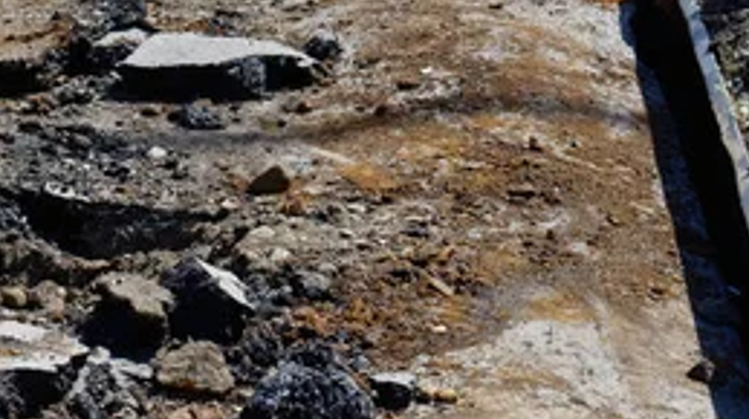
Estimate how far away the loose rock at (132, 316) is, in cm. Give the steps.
Endpoints: (83, 323), (170, 323)
Physical size ≈ 15.8 cm
Size in the image = 170 - 83 = 87 px
Focal length ≈ 2300 px
Depth = focal length · physical size / size in the image = 2300 · 15.8 / 87 = 417.7 cm
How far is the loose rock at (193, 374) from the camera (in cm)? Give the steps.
Endpoints: (153, 378), (235, 378)
Physical size ≈ 14.3 cm
Size in the image = 235 - 153 = 82 px
Depth = focal length · physical size / size in the image = 2300 · 14.3 / 82 = 401.1 cm
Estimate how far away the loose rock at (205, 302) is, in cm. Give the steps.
Endpoints: (170, 306), (255, 306)
Physical size ≈ 15.3 cm
Size in the image = 255 - 170 = 85 px
Depth = focal length · physical size / size in the image = 2300 · 15.3 / 85 = 414.0 cm
